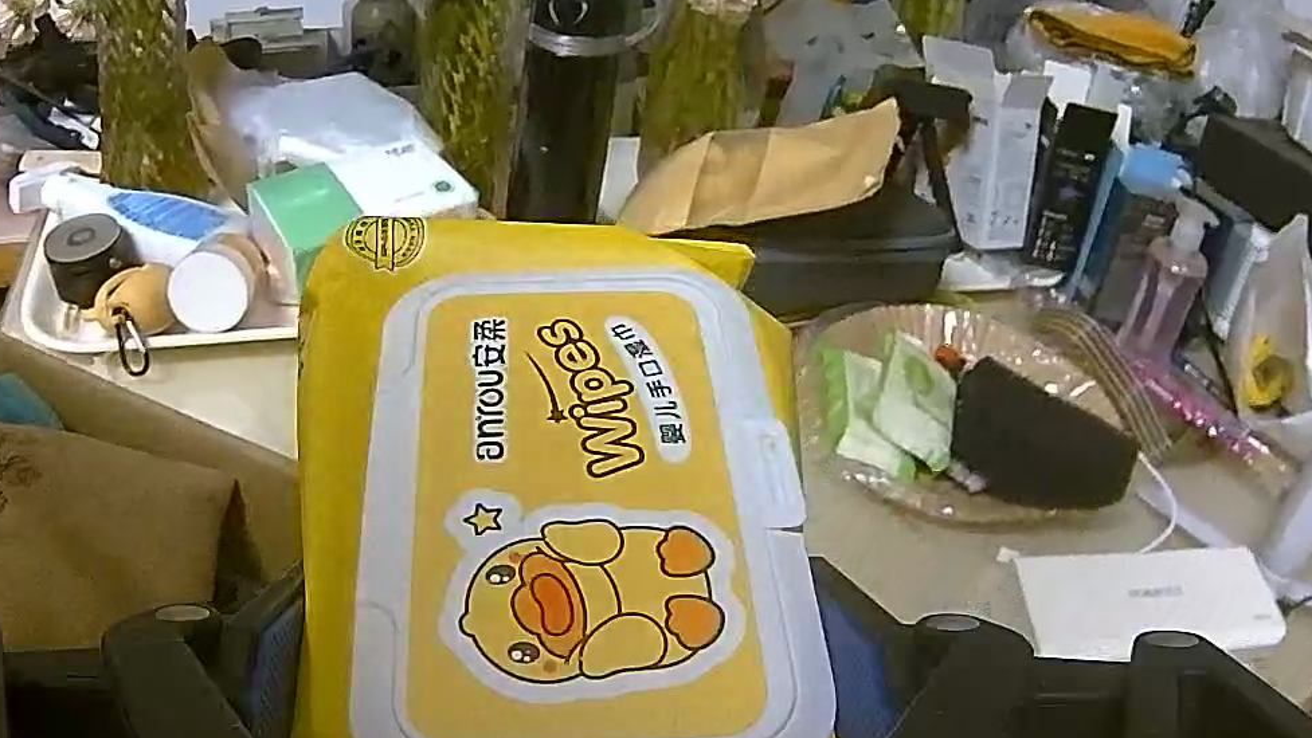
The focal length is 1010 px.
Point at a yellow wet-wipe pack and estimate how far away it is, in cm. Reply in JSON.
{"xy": [564, 625], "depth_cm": 10.7}
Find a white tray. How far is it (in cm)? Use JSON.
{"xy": [258, 328], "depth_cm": 62.5}
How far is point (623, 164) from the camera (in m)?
0.94
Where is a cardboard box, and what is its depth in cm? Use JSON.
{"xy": [997, 165], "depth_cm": 81.5}
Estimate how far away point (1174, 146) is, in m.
0.80
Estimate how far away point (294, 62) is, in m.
1.09
